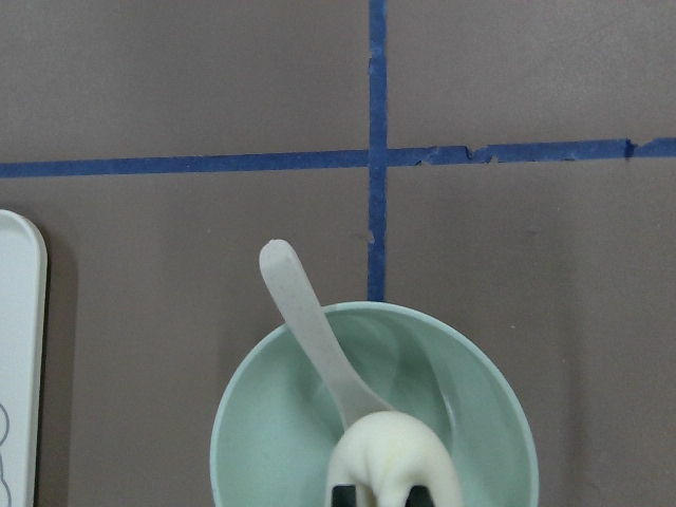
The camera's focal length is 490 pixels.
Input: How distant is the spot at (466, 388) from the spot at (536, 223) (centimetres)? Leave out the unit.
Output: 9.3
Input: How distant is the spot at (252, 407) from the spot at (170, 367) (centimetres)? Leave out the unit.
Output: 8.0
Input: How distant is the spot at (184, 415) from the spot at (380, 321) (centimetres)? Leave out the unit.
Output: 13.9
